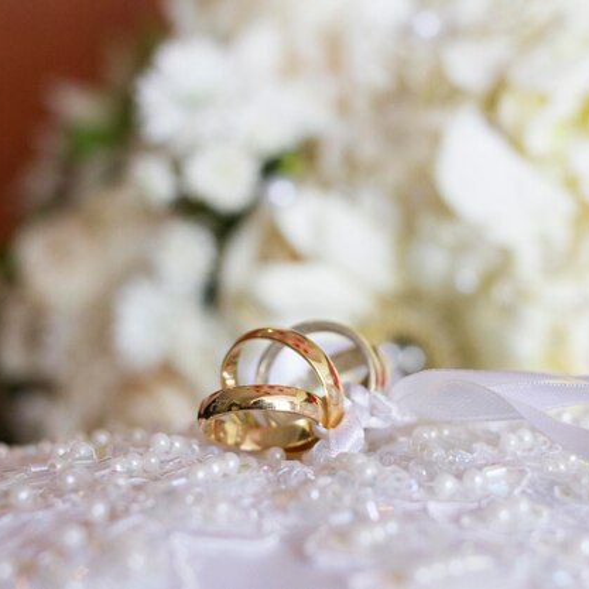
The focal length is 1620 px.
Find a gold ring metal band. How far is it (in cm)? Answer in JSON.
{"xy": [346, 332], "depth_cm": 28.1}
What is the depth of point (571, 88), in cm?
35.5
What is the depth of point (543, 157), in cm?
36.2
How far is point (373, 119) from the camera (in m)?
0.39
